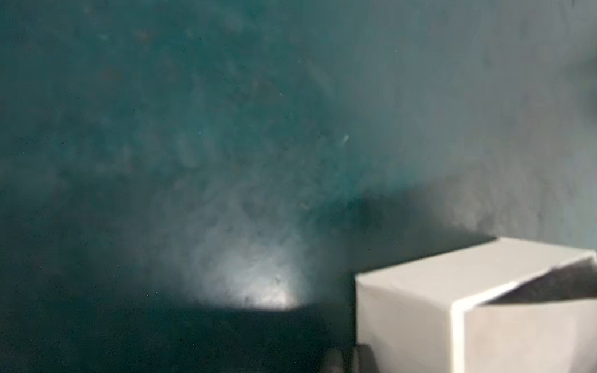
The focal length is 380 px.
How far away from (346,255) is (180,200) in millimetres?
44

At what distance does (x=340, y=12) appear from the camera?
3.82 inches

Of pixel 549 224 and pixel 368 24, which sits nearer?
pixel 368 24

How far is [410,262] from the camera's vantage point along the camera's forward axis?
113 mm

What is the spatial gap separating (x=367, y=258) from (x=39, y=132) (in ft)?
0.248

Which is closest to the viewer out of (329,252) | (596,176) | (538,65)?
(329,252)

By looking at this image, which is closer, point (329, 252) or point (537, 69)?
point (329, 252)

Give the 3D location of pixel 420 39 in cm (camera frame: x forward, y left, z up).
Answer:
(11.1, -3.8, 4.2)

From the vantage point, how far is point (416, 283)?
0.300 ft

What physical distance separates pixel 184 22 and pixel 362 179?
0.055 m

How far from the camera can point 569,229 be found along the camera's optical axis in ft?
0.536

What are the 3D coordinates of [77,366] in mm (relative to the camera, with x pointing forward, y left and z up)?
(74, 37, -28)

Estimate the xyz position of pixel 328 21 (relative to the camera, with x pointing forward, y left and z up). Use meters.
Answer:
(0.095, -0.008, 0.039)

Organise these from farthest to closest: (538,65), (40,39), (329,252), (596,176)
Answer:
1. (596,176)
2. (538,65)
3. (329,252)
4. (40,39)

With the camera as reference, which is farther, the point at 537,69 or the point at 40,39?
the point at 537,69

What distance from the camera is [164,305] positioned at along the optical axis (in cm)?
8.0

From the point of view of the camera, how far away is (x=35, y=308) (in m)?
0.071

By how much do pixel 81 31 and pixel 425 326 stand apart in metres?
0.085

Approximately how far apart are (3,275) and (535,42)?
0.176 m

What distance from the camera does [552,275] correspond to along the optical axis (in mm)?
92

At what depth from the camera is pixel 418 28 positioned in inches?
4.37

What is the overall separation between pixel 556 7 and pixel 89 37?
0.178 m

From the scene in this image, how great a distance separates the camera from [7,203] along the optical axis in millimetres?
68
